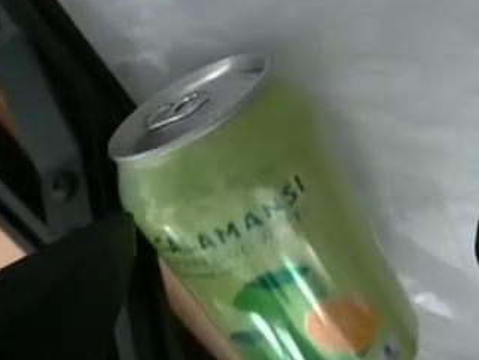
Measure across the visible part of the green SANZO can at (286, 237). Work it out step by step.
True size ≈ 5.9 cm
Edges: (188, 288), (356, 202)
Size in the image = √((356 - 188)² + (288 - 202)²) = 189 px
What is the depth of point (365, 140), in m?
0.186
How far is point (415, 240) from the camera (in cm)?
21.1
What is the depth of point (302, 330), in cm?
14.4
